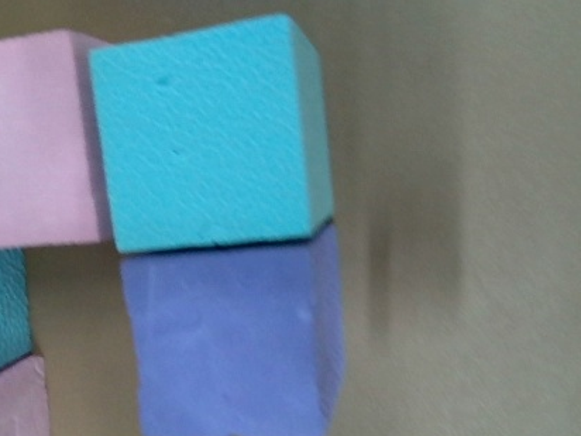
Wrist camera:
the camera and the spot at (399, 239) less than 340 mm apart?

yes

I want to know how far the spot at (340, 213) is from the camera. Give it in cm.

20.9 cm

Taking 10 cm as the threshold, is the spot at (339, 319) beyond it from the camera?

yes

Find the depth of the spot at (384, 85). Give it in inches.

7.9 in

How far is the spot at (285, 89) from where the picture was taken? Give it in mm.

147 mm

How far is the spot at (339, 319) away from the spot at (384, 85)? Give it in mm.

88 mm

